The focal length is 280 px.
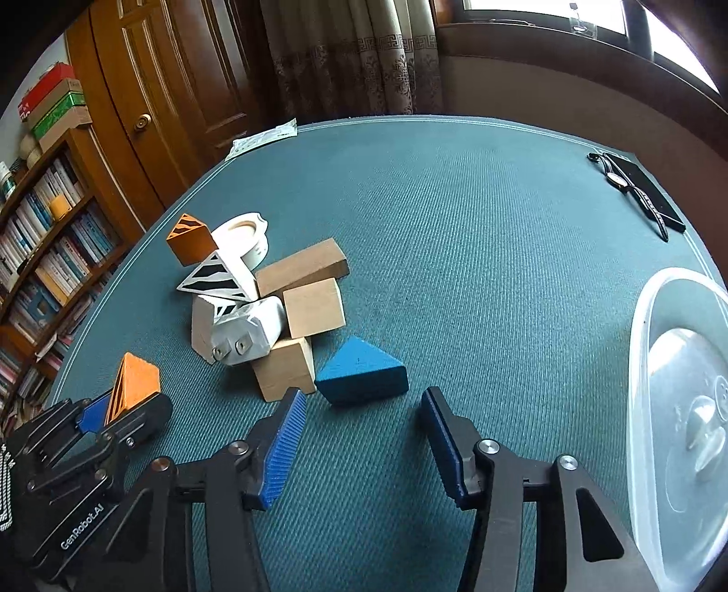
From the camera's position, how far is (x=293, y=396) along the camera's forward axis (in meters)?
0.110

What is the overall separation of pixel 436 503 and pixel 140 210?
1.273 metres

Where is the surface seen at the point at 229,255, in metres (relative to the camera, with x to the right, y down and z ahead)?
(-0.102, -0.049, 0.187)

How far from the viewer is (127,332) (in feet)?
0.650

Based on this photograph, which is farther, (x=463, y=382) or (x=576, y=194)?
(x=576, y=194)

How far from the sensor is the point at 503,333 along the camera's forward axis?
0.454 ft

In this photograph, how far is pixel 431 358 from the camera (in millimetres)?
138

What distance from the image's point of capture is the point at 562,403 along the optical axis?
0.109 metres

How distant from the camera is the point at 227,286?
15.5 cm

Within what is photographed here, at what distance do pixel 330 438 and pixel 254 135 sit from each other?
59.3 centimetres

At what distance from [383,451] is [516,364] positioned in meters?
0.078

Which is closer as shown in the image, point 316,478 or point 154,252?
point 316,478

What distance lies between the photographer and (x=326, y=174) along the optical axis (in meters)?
0.281

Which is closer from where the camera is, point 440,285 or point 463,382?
point 463,382

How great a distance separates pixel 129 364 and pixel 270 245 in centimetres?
14.5

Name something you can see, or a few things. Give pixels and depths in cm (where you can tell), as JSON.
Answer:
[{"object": "printed paper sheet", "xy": [265, 137], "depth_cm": 42.5}, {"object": "white plug adapter", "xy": [248, 337], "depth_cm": 12.3}, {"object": "blue wedge", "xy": [362, 371], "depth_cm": 10.9}, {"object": "table", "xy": [454, 227], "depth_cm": 19.3}, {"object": "wristwatch", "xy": [637, 191]}]

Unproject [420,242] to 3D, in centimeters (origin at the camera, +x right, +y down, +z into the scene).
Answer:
(3.8, -5.5, 18.9)

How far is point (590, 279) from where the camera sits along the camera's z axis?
14.5 centimetres
